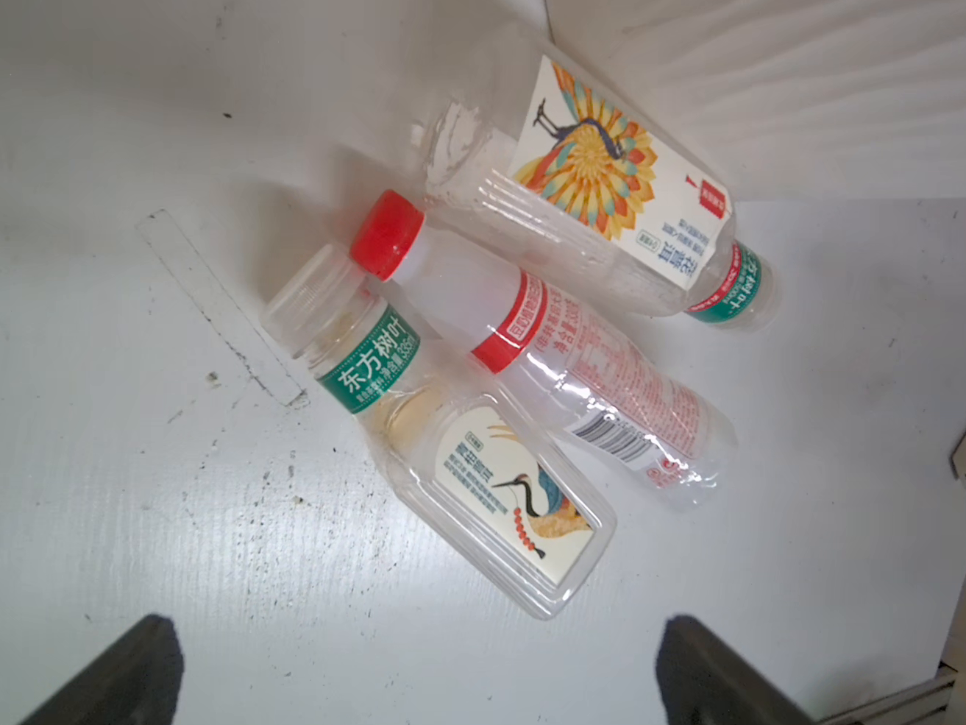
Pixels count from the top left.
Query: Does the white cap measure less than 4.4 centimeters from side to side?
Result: Yes
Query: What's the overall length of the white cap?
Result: 3.8 centimeters
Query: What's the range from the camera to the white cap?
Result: 17.1 centimeters
